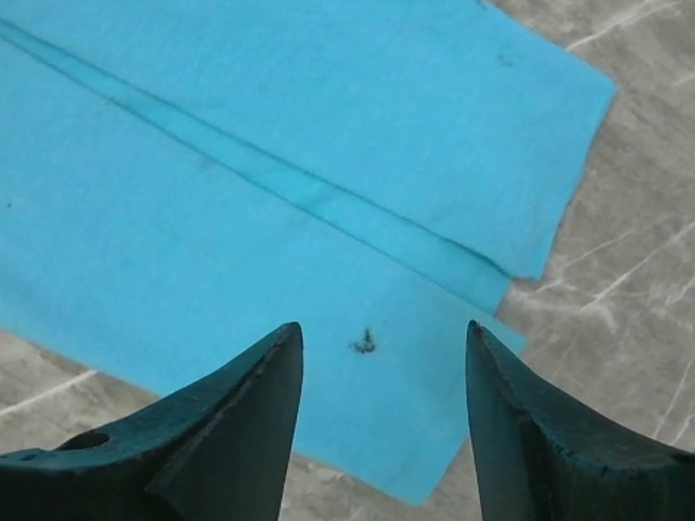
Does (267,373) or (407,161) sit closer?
(267,373)

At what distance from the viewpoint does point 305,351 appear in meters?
0.27

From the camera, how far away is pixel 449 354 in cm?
27.4

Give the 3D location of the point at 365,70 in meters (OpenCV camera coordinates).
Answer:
(0.008, -0.085, 0.259)

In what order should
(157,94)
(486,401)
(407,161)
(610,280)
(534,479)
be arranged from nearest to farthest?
(534,479) → (486,401) → (157,94) → (407,161) → (610,280)

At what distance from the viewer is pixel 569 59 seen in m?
0.27

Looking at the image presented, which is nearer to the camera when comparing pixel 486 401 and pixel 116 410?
pixel 486 401

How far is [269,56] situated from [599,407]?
239mm

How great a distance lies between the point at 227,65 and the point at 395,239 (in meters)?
0.10

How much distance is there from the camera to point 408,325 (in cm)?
27.1

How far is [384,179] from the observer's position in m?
0.26

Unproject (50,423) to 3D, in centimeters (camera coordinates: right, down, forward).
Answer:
(-12.7, 7.0, 25.7)

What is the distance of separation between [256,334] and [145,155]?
89mm

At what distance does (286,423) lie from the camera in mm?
131

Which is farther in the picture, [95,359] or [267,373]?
[95,359]

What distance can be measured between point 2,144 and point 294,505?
20.1 cm

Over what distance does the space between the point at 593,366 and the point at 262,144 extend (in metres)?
0.20

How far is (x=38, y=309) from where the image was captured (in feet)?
0.82

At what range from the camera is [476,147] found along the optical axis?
0.880 ft

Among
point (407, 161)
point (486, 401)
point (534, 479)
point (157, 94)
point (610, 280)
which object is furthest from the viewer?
point (610, 280)

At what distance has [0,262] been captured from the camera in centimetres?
24.6

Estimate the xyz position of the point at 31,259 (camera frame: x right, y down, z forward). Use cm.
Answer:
(-12.9, 0.0, 24.7)

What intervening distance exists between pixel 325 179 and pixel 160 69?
8.0 cm
